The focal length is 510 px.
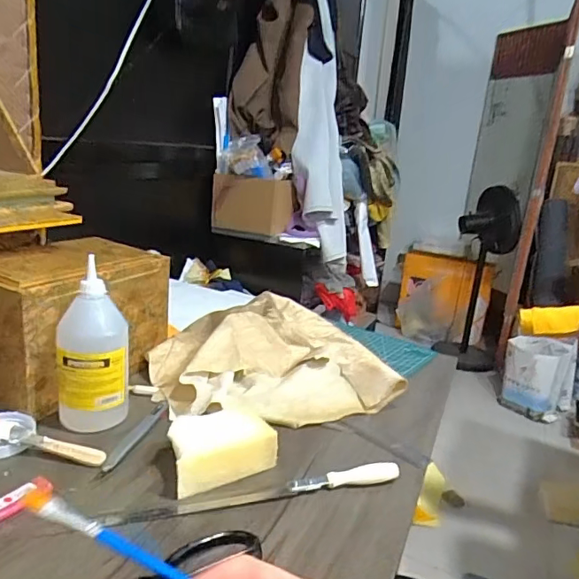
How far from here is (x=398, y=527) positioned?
1.588ft

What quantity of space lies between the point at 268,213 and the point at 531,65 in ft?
5.636

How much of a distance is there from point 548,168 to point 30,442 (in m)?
2.553

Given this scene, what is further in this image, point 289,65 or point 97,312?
point 289,65

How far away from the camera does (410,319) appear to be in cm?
282.1

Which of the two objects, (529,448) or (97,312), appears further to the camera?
(529,448)

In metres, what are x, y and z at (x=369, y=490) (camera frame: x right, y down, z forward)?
(0.083, 0.209, 0.529)

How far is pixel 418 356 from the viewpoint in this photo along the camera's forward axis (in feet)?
2.887

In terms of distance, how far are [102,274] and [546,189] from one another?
2492 mm

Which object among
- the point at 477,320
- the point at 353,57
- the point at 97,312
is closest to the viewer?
the point at 97,312

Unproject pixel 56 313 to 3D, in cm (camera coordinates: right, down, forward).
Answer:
(-26.5, 2.8, 57.8)

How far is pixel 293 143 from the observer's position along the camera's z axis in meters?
1.447

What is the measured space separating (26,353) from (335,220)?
1.075 metres

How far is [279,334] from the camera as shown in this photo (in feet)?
2.630

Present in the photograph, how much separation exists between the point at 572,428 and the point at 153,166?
1.934 metres

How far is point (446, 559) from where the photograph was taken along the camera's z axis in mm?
1394

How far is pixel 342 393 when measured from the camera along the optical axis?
2.337 feet

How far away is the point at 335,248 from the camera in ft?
5.277

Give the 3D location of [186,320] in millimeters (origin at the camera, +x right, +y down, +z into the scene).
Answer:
(-259, 77, 1275)

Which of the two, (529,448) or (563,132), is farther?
(563,132)

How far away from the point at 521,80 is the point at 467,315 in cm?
120.1

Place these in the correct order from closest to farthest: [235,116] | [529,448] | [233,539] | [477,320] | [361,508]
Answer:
[233,539] → [361,508] → [235,116] → [529,448] → [477,320]

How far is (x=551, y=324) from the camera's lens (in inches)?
42.03
